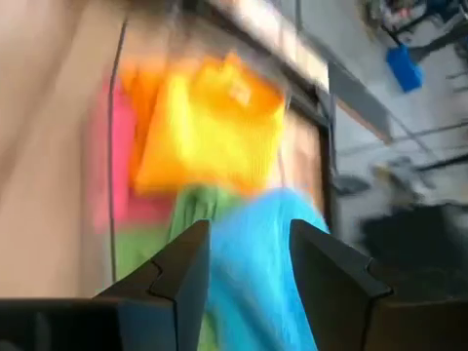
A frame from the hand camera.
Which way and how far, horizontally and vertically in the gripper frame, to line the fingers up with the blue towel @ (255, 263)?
right: 0.7 centimeters, then down: 5.4 centimeters
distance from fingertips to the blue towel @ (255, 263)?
7.8 centimeters
